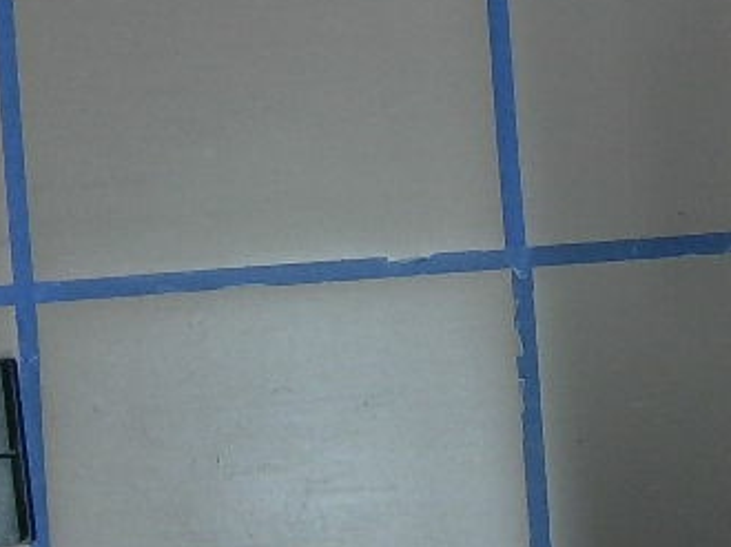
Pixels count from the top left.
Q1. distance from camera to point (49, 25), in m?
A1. Maybe 0.519 m.

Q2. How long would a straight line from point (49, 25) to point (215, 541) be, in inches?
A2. 10.3 in or so.

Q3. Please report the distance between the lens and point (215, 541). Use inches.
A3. Around 20.3 in.

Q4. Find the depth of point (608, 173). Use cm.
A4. About 47.9 cm.

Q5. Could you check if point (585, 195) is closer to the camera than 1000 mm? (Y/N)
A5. Y

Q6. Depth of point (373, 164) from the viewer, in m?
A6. Point (373, 164) sits about 0.497 m away.

